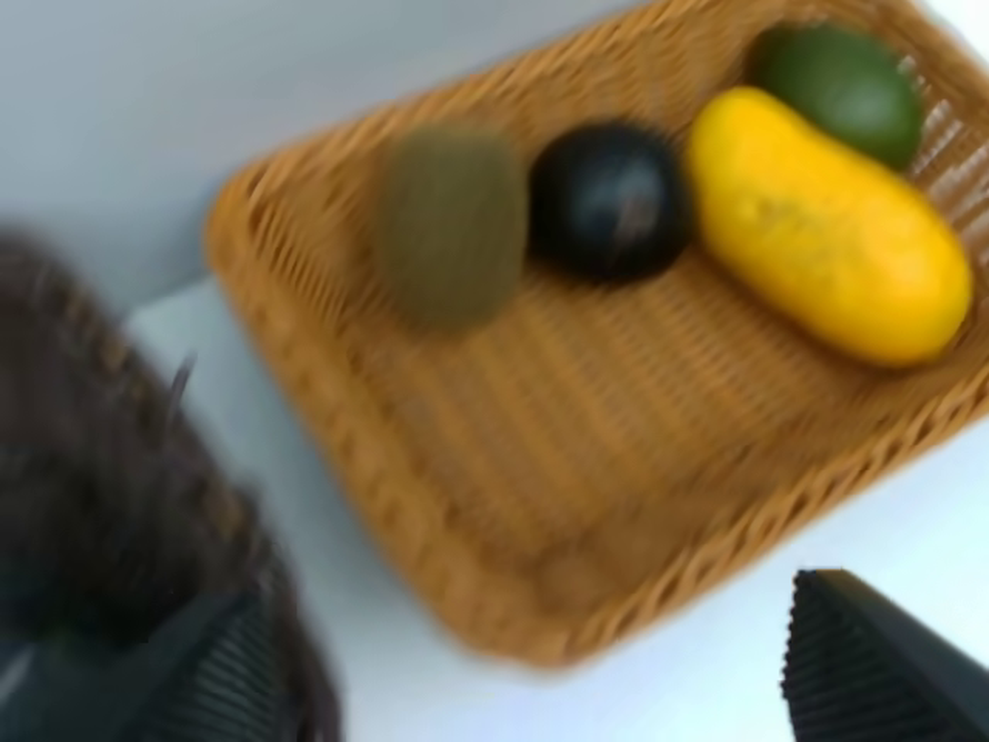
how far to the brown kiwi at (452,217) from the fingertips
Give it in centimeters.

22.0 centimeters, roughly.

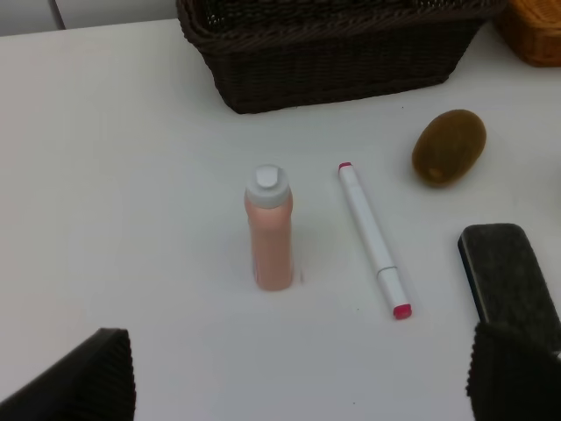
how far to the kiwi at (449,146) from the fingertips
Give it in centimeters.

37.6 centimeters, roughly.

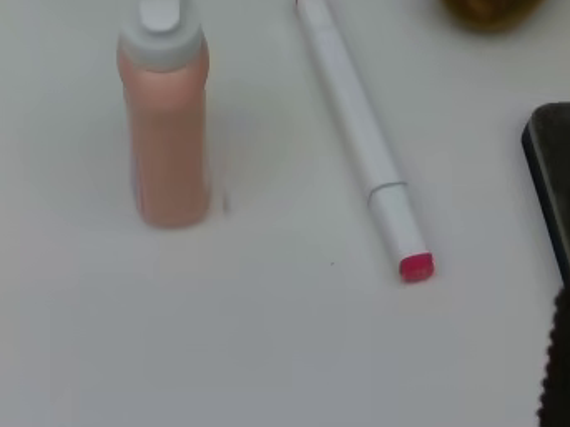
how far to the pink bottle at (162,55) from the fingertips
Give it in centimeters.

22.8 centimeters, roughly.

